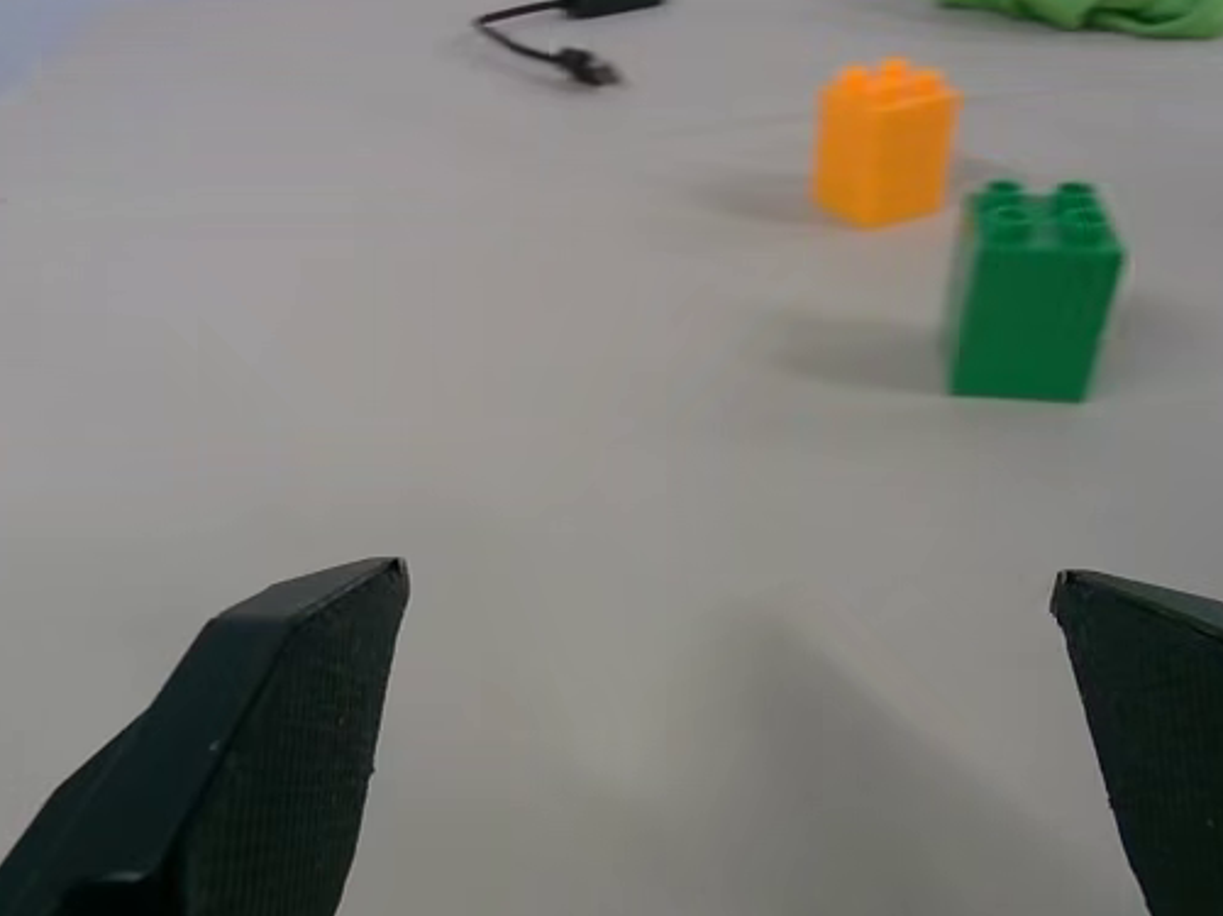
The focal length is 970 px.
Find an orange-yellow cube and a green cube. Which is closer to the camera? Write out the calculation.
Orange-yellow cube: pixel (887, 118), depth ≈ 28.7 cm
Green cube: pixel (1038, 260), depth ≈ 21.4 cm
Depths: 21.4 < 28.7
Closer to the camera: green cube
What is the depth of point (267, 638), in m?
0.073
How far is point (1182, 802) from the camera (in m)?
0.078
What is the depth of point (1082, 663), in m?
0.098
